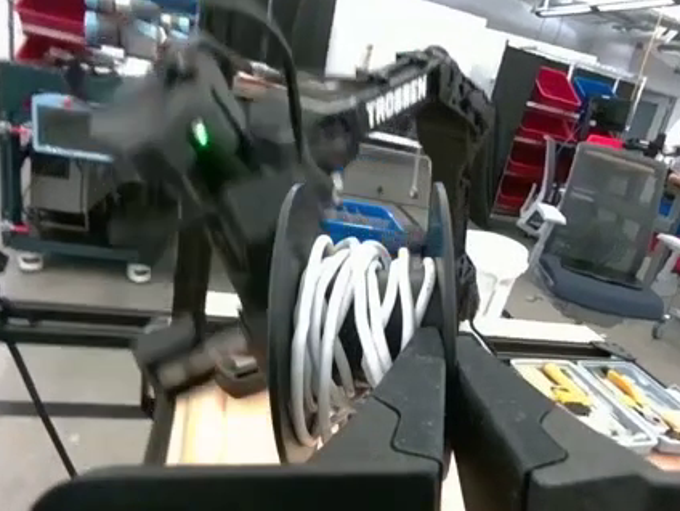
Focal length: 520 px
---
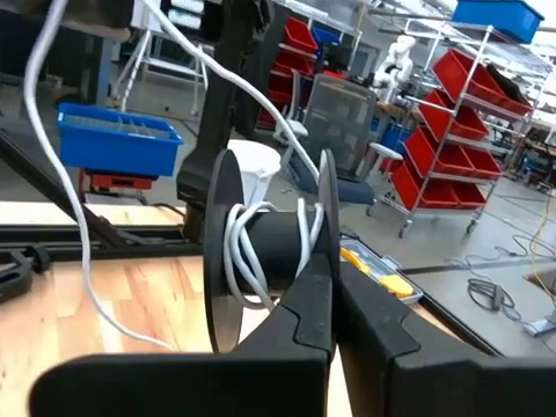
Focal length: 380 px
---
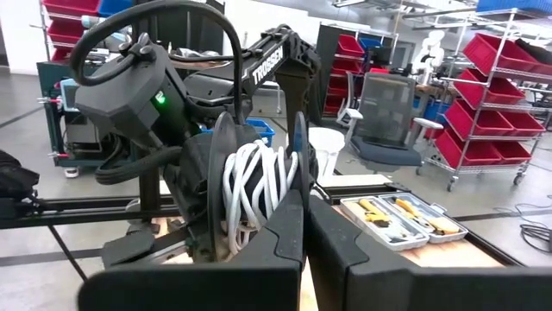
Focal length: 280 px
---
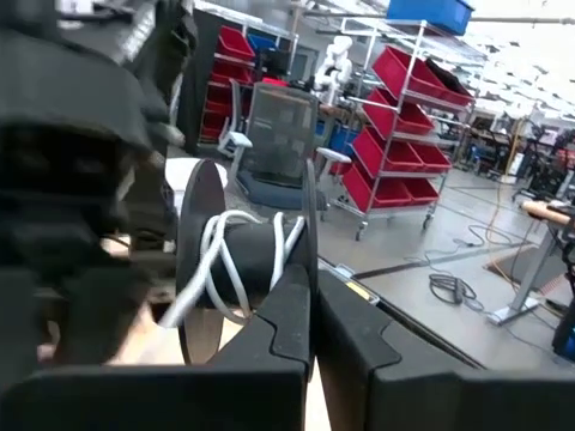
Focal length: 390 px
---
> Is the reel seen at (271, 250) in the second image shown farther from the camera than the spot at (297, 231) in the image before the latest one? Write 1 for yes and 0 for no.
1
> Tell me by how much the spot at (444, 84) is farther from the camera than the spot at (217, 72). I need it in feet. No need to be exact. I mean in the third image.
10
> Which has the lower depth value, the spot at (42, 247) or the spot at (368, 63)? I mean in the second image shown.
spot at (42, 247)
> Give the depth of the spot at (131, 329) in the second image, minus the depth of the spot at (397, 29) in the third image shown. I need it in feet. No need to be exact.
-16
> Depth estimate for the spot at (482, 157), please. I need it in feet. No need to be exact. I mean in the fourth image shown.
19
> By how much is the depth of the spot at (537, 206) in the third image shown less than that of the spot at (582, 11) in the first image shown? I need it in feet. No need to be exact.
7
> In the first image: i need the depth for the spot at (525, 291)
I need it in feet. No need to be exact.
8
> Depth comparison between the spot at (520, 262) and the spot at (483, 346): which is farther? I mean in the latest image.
spot at (520, 262)
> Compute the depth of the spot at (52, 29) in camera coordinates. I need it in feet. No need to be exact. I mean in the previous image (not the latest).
11
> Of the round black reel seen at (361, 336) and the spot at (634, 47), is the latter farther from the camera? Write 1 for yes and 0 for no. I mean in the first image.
1
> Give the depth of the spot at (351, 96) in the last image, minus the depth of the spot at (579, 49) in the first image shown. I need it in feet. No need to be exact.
-5
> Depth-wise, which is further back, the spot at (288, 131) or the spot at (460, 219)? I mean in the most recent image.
spot at (460, 219)
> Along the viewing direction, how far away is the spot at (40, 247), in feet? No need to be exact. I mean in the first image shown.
8
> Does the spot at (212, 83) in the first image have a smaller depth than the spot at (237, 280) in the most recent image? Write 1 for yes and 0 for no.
0
